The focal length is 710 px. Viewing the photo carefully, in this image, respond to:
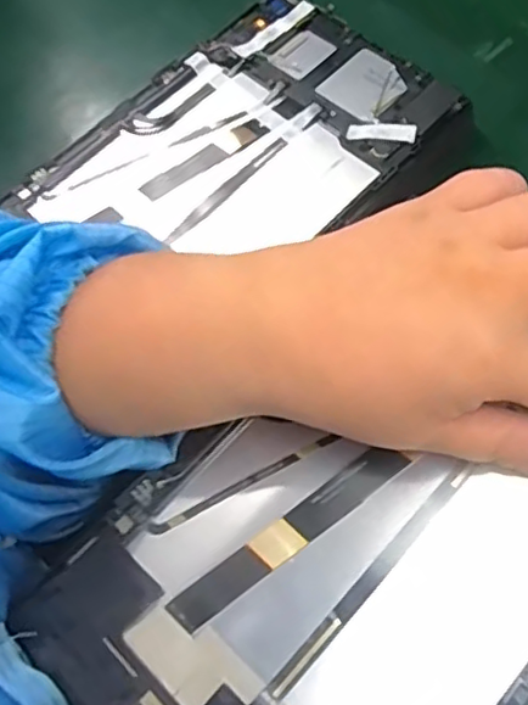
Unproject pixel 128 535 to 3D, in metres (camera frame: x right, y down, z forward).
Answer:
(-0.044, 0.064, 0.267)

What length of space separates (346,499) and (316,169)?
18.0 cm

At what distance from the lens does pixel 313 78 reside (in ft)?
1.260

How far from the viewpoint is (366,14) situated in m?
0.455

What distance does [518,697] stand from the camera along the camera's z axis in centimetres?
21.2

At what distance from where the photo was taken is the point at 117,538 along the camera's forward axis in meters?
0.268

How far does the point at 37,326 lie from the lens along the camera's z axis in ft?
0.818

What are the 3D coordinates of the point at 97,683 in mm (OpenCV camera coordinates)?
(-50, 107, 249)

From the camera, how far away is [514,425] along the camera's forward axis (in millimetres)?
227

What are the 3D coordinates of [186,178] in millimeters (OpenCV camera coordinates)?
(-35, -90, 376)

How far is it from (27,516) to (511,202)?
19.9cm

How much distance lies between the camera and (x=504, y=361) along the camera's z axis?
0.204 m

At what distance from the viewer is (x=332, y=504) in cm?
25.6

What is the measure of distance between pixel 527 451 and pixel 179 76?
287 mm

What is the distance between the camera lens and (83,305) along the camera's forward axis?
24.9cm
